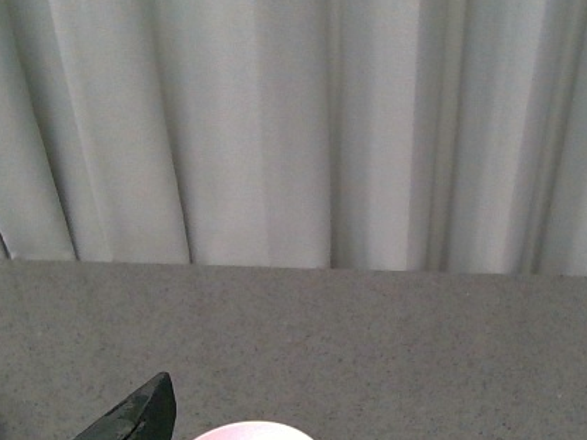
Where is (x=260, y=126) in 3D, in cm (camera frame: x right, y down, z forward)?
(-3.4, -9.9, 61.2)

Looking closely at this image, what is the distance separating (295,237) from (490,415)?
0.313m

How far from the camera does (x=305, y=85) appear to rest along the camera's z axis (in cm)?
59.4

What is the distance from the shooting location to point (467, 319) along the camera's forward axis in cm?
57.7

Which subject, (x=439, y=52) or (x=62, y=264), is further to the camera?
(x=62, y=264)

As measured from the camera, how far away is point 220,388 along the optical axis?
1.675ft

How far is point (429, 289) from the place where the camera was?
0.633 metres

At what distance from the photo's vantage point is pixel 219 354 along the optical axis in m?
0.552

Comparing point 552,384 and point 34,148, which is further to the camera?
point 34,148

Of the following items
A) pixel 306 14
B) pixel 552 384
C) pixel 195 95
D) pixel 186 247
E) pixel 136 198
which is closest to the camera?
pixel 552 384

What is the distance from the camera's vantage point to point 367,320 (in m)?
0.586

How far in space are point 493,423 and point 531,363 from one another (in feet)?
0.306

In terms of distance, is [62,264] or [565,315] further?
[62,264]

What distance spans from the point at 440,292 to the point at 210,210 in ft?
0.942

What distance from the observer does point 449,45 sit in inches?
23.24

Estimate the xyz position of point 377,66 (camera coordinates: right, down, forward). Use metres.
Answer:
(0.088, -0.158, 0.587)

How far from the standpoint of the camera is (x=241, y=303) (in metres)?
0.625

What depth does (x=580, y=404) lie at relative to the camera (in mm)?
461

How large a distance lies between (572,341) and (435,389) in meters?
0.164

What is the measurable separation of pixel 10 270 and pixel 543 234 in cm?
66.6

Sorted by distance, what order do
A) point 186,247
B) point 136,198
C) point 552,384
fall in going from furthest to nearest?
point 186,247
point 136,198
point 552,384

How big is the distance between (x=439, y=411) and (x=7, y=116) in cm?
52.6

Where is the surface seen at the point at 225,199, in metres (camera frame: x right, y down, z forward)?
(-0.078, -0.023, 0.671)
